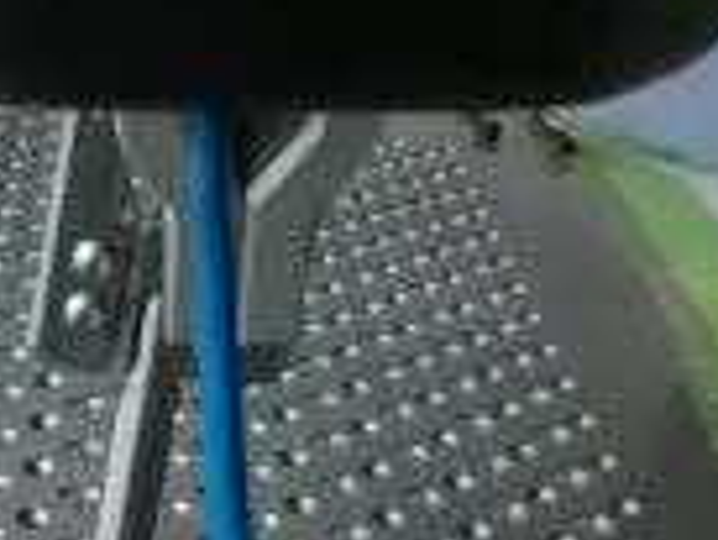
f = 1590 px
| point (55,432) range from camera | 37.2 cm |
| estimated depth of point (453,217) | 56.2 cm |
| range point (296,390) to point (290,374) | 0.9 cm |
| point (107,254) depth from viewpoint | 18.1 cm |
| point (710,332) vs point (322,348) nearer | point (322,348) |
